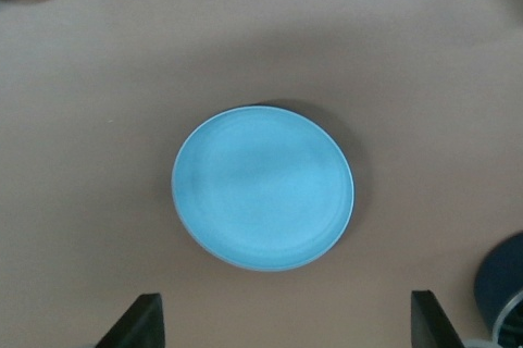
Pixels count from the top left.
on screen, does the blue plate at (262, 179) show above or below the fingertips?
Above

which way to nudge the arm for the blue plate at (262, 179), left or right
Left

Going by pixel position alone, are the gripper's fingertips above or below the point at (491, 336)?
Above

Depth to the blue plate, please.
473 millimeters

